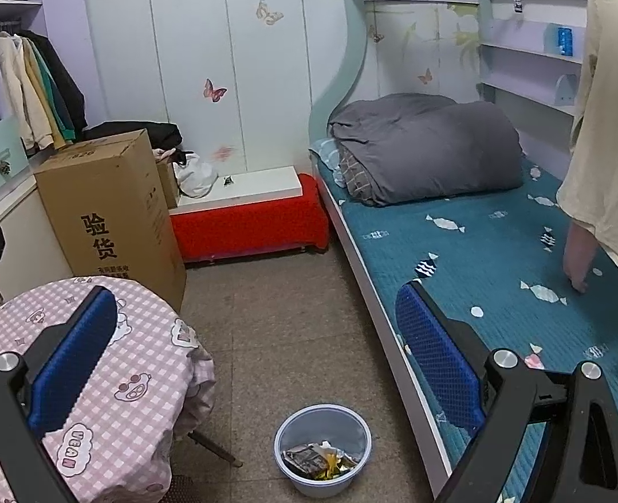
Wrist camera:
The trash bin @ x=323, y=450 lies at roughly 95.3 cm from the camera.
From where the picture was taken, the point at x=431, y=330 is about 10.0 cm away.
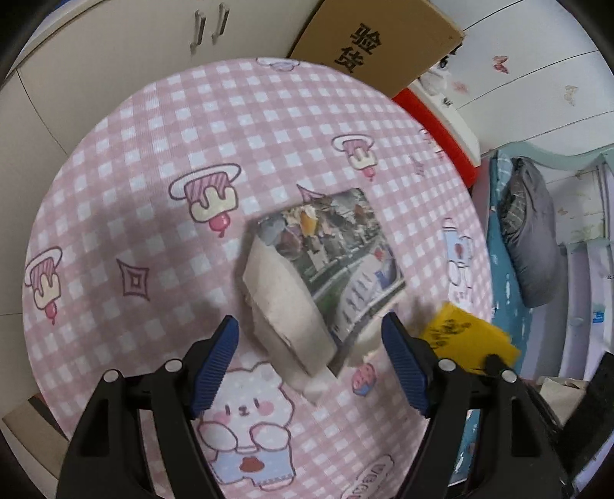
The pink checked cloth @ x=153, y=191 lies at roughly 13.3 cm from the camera.
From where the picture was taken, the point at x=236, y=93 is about 16.7 cm away.
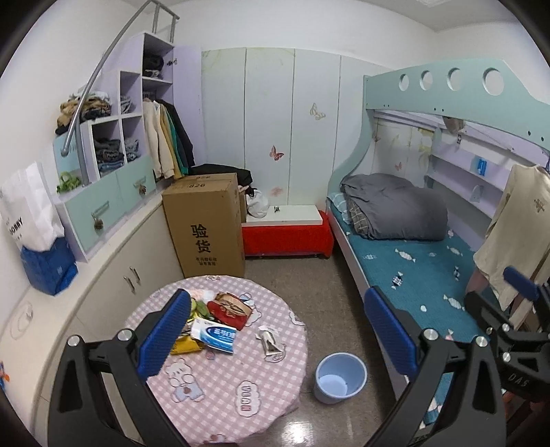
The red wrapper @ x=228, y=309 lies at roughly 55.4 cm from the camera.
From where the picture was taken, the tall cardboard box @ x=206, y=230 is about 130.1 cm away.
